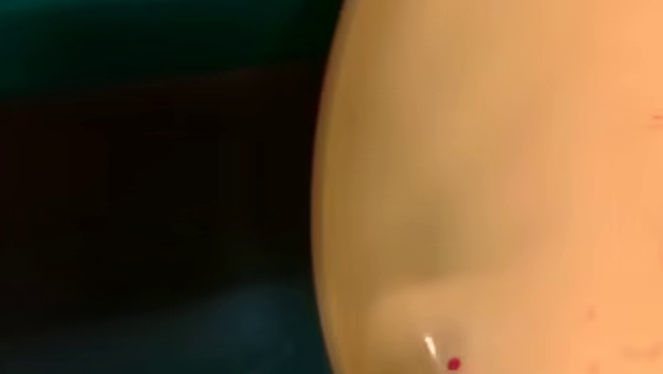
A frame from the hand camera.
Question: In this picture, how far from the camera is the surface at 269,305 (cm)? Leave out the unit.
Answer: 12.2

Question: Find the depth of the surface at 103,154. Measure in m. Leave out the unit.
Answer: 0.114

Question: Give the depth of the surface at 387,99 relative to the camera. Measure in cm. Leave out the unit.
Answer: 10.0

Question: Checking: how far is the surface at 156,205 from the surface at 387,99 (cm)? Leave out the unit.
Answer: 4.4

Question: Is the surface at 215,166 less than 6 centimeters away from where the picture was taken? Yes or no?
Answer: no

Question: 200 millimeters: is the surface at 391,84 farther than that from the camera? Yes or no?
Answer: no

